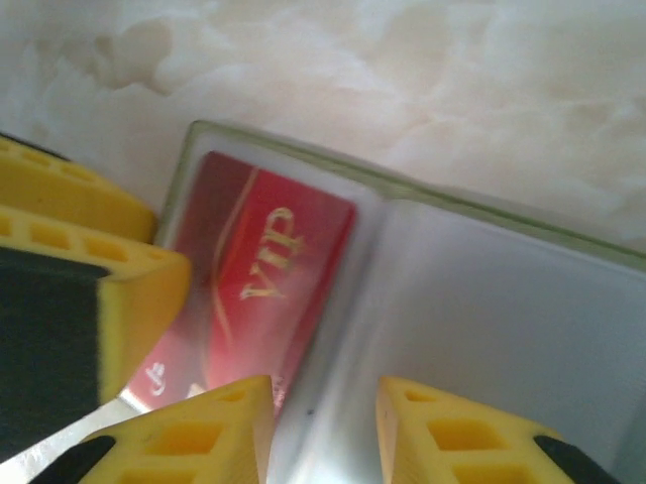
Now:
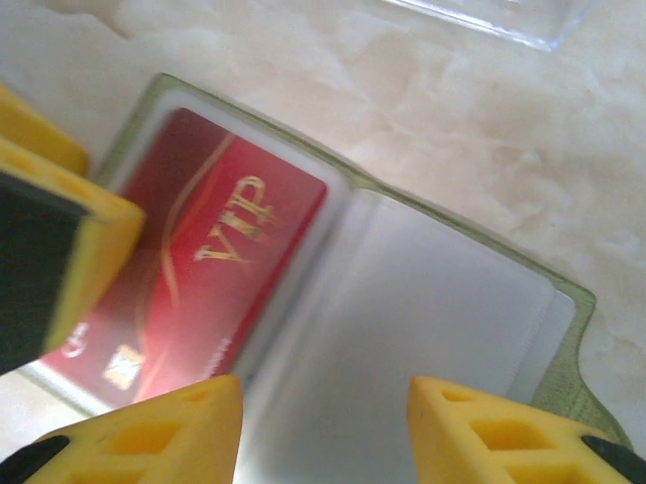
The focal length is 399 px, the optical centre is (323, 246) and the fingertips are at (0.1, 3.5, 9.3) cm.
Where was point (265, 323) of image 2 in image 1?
[313, 354]
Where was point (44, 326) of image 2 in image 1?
[94, 380]
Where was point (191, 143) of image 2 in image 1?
[223, 184]
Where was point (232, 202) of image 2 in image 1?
[265, 237]
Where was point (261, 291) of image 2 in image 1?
[301, 324]
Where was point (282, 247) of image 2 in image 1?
[316, 277]
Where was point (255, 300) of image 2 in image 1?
[297, 334]
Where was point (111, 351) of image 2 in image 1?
[186, 389]
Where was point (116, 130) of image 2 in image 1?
[167, 185]
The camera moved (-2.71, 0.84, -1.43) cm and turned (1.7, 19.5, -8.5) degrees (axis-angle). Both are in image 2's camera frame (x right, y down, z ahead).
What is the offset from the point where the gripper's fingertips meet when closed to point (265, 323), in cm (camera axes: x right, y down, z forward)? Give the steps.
In image 1: (313, 354)
Lens distortion: small
With the camera's turn undone = (313, 354) rotated by (-1.7, -19.5, 8.5) degrees = (151, 362)
Shift in x = 151 - 265 = -114 px
Pixels from centre = 151 - 323 = -172 px
Depth = (focal length * move right - pixels from centre * move ahead) / shift = (399 * (-2.71) - (-172) * (-1.43)) / (-114) = (-1081.29 - 245.96) / (-114) = -1327.25 / (-114) = 11.6 cm
Right of the camera = (x - centre x) * depth / focal length = (265 - 323) * 11.6 / 399 = -1.7 cm
Down from the camera = (y - centre y) * depth / focal length = (323 - 246) * 11.6 / 399 = 2.2 cm
Offset = (right, down, depth) - fingertips = (-1.7, 2.2, 11.6) - (0.1, 3.5, 9.3) = (-1.8, -1.3, 2.3) cm
Between the fingers? no
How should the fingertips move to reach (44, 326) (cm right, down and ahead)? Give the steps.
In image 1: (94, 380)
Lens distortion: small
With the camera's turn undone = (94, 380) rotated by (-1.7, -19.5, 8.5) degrees = (-175, 382)
Shift in x = -175 - 44 = -219 px
Pixels from centre = -175 - 323 = -498 px
Depth = (focal length * move right - pixels from centre * move ahead) / shift = (399 * (-2.71) - (-498) * (-1.43)) / (-219) = (-1081.29 - 712.14) / (-219) = -1793.43 / (-219) = 8.2 cm
Right of the camera = (x - centre x) * depth / focal length = (44 - 323) * 8.2 / 399 = -5.7 cm
Down from the camera = (y - centre y) * depth / focal length = (326 - 246) * 8.2 / 399 = 1.6 cm
Offset = (right, down, depth) - fingertips = (-5.7, 1.6, 8.2) - (0.1, 3.5, 9.3) = (-5.8, -1.9, -1.1) cm
Between the fingers? no
